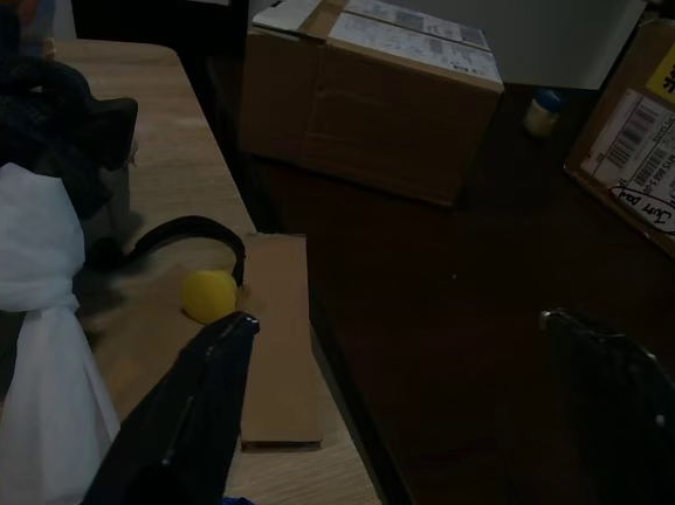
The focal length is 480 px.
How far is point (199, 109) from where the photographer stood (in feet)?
1.508

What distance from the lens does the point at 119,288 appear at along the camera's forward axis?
26.6 centimetres

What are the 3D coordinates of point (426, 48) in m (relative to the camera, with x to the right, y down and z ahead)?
(0.075, -0.172, 0.400)

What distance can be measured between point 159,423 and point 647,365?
78 mm

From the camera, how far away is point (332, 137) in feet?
1.362

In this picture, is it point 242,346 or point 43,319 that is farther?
point 43,319

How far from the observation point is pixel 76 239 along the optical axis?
19.9cm

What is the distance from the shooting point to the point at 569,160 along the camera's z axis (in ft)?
1.877

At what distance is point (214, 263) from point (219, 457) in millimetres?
226

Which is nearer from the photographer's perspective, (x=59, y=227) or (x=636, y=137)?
(x=59, y=227)

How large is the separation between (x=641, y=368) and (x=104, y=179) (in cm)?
24.9

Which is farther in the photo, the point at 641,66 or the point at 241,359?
the point at 641,66

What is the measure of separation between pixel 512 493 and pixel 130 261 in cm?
24.7

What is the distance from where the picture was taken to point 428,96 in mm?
379

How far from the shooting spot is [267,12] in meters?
0.390

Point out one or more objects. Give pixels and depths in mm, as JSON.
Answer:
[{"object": "small yellow ball", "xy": [207, 295], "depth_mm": 249}, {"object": "flat cardboard strip", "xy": [277, 333], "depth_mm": 258}]

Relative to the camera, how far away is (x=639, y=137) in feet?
1.603

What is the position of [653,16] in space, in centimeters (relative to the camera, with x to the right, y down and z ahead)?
(31.9, -23.8, 47.5)
